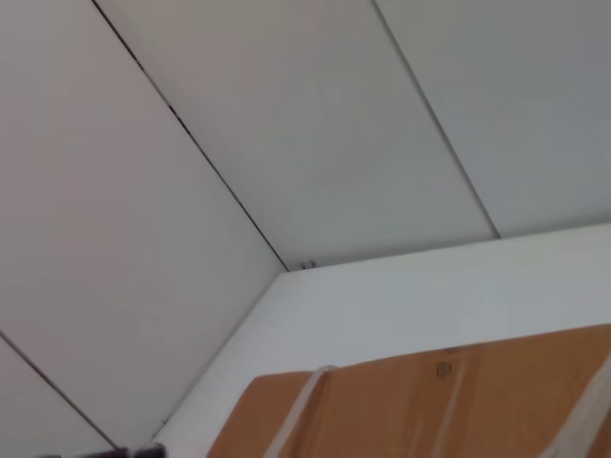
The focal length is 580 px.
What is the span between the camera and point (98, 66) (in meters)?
0.847

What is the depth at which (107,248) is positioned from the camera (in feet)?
2.737

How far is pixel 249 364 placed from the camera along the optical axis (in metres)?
0.850

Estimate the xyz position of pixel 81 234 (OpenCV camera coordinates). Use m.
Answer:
(-0.320, 0.006, 0.810)

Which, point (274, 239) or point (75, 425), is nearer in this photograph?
point (75, 425)

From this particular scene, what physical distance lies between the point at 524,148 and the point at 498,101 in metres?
0.061

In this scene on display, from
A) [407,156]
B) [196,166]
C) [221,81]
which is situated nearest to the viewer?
[407,156]

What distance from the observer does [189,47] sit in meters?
0.802

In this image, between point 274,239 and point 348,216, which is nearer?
point 348,216

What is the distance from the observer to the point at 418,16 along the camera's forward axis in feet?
1.915

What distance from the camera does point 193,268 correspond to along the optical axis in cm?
93.3

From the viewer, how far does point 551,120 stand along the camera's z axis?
22.99 inches

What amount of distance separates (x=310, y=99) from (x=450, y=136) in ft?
0.618

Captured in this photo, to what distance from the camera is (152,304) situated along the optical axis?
87.7cm

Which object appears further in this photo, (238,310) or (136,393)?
(238,310)

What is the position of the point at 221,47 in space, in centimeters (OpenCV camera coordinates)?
(-12.0, -24.2, 76.9)

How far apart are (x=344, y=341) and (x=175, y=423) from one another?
0.968 feet

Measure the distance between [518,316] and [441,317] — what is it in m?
0.097

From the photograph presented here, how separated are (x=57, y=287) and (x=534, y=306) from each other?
59.7 centimetres

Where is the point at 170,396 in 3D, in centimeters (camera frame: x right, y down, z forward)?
(-21.6, 25.4, 88.7)

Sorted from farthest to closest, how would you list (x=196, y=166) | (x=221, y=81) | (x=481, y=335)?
(x=196, y=166), (x=221, y=81), (x=481, y=335)

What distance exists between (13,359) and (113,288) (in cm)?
15.6

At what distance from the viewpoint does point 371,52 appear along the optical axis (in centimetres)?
64.2
